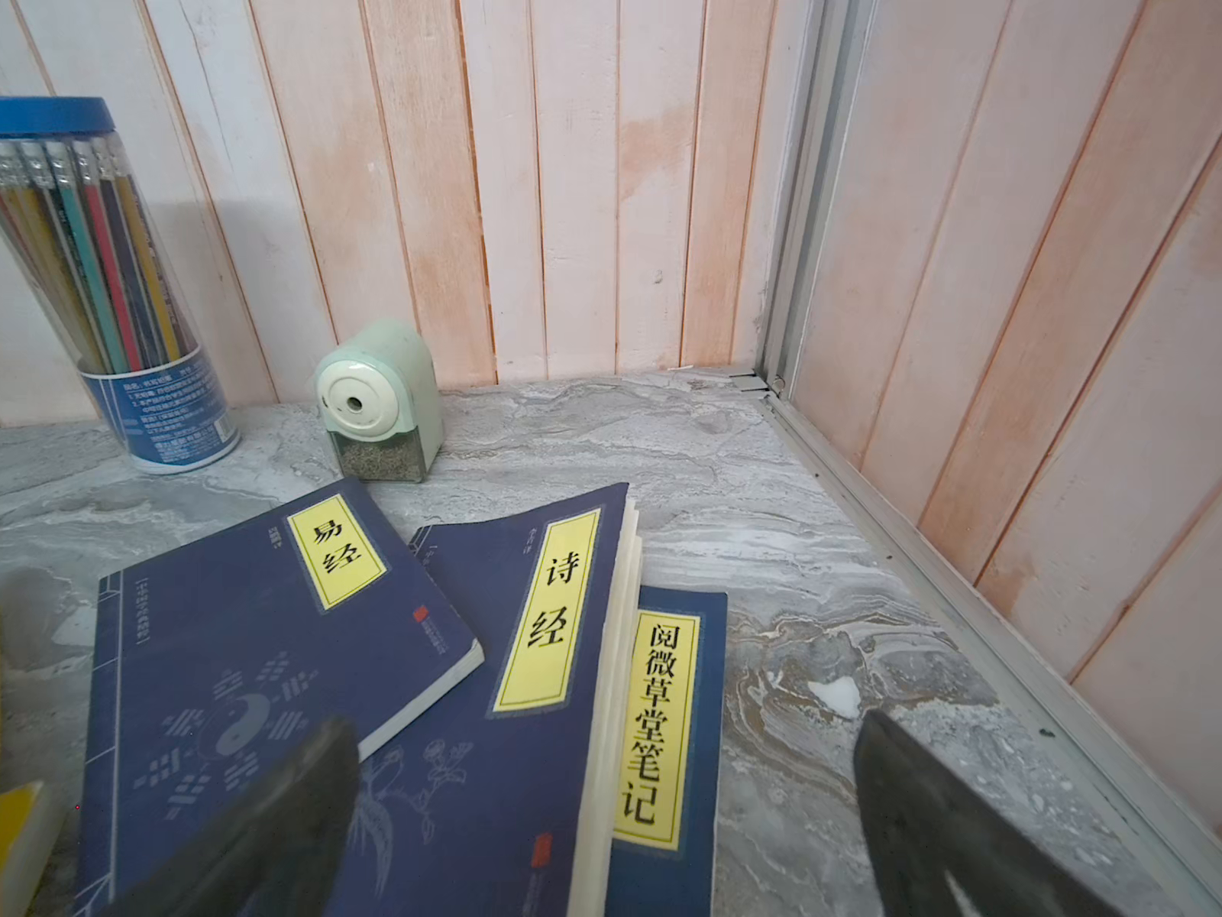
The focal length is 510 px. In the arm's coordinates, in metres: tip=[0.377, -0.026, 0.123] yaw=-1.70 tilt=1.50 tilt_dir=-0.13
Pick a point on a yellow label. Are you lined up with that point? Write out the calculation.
Yellow label: pixel (539, 663)
Spot straight below the gripper: below the picture
Gap right in the picture ≈ -0.029 m
Gap up in the picture ≈ 0.070 m
Picture right, in the arm's axes = (cos(yaw), sin(yaw)) = (cos(-1.70), sin(-1.70)) = (-0.129, -0.992)
Picture up, in the arm's axes = (-sin(yaw), cos(yaw)) = (0.992, -0.129)
Move = gap right × picture right + gap up × picture up = -0.029 × (-0.129, -0.992) + 0.070 × (0.992, -0.129) = (0.073, 0.020) m
New position = tip + move = (0.377, -0.026) + (0.073, 0.020) = (0.450, -0.006) m
Distance to move = √(0.073² + 0.020²) = 0.076 m
Lined up (within 0.02 m)? 0.076 ≥ 0.02, so no
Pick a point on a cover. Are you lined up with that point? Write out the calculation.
Cover: pixel (463, 832)
Spot straight below the gripper: below the picture
Gap right in the picture ≈ -0.046 m
Gap up in the picture ≈ 0.020 m
Picture right, in the arm's axes = (cos(yaw), sin(yaw)) = (cos(-1.70), sin(-1.70)) = (-0.129, -0.992)
Picture up, in the arm's axes = (-sin(yaw), cos(yaw)) = (0.992, -0.129)
Move = gap right × picture right + gap up × picture up = -0.046 × (-0.129, -0.992) + 0.020 × (0.992, -0.129) = (0.026, 0.043) m
New position = tip + move = (0.377, -0.026) + (0.026, 0.043) = (0.403, 0.017) m
Distance to move = √(0.026² + 0.043²) = 0.050 m
Lined up (within 0.02 m)? 0.050 ≥ 0.02, so no
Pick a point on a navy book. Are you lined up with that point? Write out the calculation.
Navy book: pixel (289, 622)
Spot straight below the gripper: below the picture
Gap right in the picture ≈ -0.152 m
Gap up in the picture ≈ 0.110 m
Picture right, in the arm's axes = (cos(yaw), sin(yaw)) = (cos(-1.70), sin(-1.70)) = (-0.129, -0.992)
Picture up, in the arm's axes = (-sin(yaw), cos(yaw)) = (0.992, -0.129)
Move = gap right × picture right + gap up × picture up = -0.152 × (-0.129, -0.992) + 0.110 × (0.992, -0.129) = (0.129, 0.137) m
New position = tip + move = (0.377, -0.026) + (0.129, 0.137) = (0.506, 0.111) m
Distance to move = √(0.129² + 0.137²) = 0.188 m
Lined up (within 0.02 m)? 0.188 ≥ 0.02, so no
